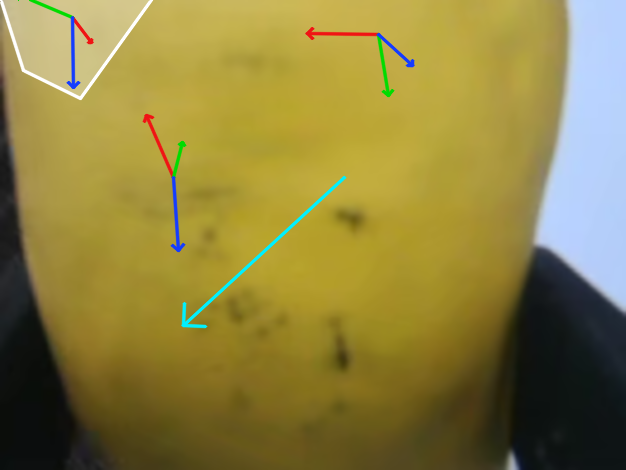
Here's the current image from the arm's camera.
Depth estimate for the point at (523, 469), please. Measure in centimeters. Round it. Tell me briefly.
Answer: 12 cm, roughly.
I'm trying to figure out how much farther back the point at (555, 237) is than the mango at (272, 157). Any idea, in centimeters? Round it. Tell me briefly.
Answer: The point at (555, 237) is 29 cm farther back.
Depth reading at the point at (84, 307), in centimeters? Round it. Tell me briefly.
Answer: 9 cm.
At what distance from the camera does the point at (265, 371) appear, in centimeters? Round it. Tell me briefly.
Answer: I'd say 9 cm.
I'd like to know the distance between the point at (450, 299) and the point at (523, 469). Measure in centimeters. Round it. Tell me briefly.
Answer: About 4 cm.
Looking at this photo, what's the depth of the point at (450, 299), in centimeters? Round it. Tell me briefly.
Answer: The point at (450, 299) sits about 9 cm away.
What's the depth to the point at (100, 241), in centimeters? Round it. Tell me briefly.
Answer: Around 8 cm.
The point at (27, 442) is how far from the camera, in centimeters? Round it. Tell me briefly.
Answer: It's about 10 cm away.
